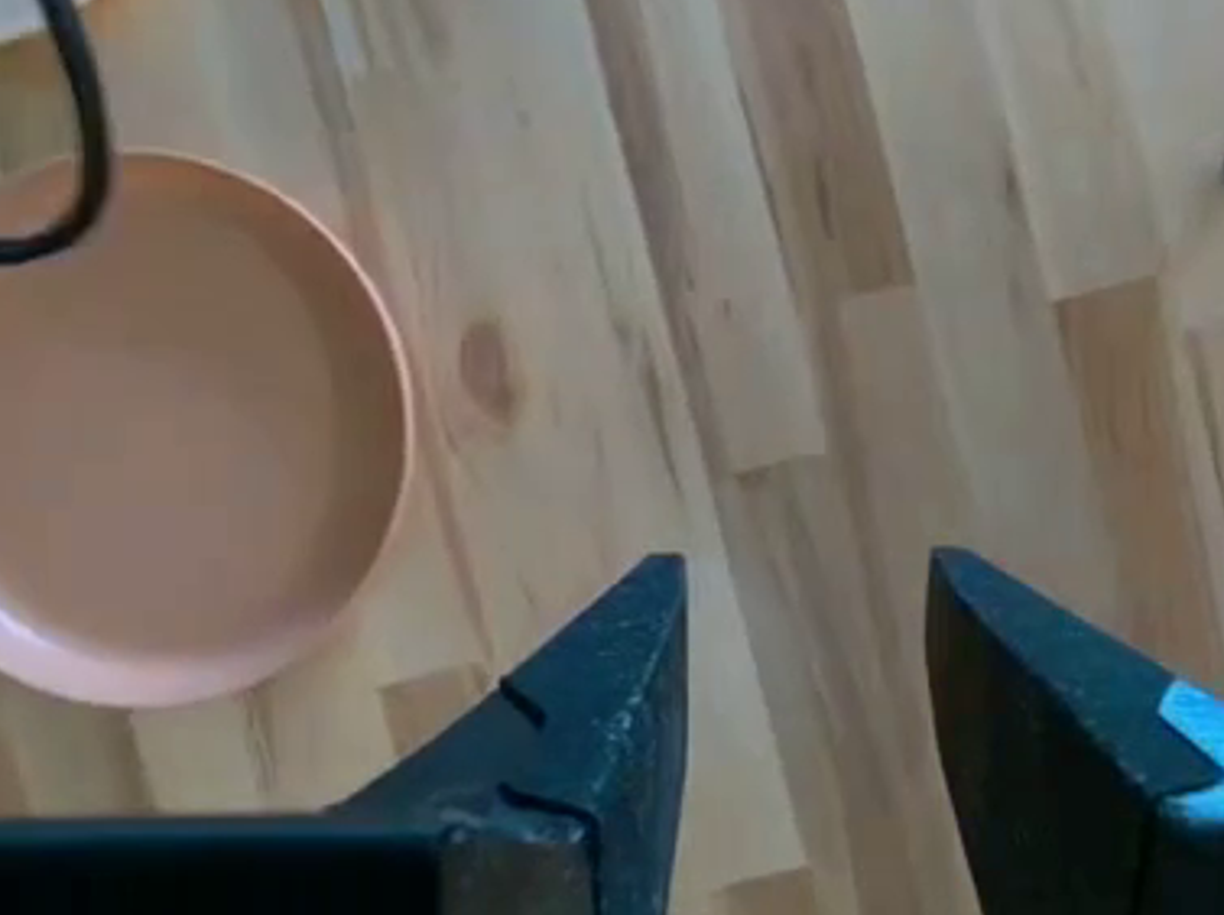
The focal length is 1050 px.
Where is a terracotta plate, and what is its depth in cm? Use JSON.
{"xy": [134, 433], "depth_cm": 36.6}
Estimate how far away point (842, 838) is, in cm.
38.0
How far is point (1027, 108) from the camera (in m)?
0.368
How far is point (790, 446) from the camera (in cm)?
37.2
